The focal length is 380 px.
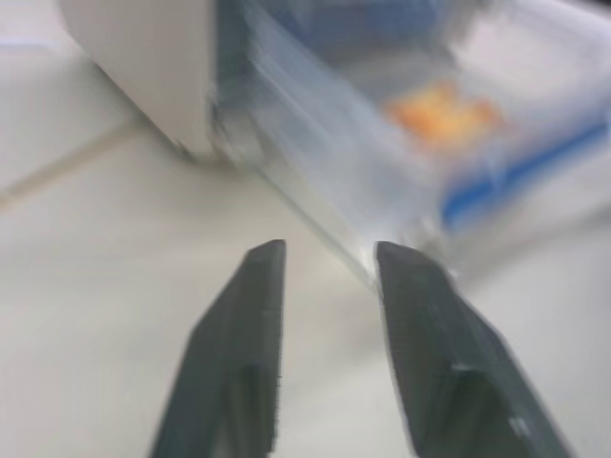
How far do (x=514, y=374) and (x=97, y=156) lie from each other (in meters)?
0.254

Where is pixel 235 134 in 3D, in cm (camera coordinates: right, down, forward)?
(-4.2, -5.8, 22.6)

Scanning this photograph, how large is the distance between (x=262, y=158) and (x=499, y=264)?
0.507 ft

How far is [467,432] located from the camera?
0.060m

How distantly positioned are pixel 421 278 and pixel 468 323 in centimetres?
1.3

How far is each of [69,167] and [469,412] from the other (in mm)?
254

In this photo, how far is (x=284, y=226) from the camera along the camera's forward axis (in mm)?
219

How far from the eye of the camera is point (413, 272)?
75 millimetres

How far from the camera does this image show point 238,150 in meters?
0.232

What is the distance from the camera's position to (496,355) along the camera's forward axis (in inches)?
2.38

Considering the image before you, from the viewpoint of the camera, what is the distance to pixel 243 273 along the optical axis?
0.077m

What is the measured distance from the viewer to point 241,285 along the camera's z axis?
7.3 cm

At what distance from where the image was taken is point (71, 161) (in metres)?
0.234

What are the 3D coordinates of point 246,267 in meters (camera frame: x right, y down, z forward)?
(-0.012, 0.008, 0.079)

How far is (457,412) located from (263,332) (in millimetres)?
35

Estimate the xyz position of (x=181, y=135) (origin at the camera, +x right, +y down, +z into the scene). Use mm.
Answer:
(-74, -57, 224)

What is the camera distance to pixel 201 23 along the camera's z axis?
170 mm
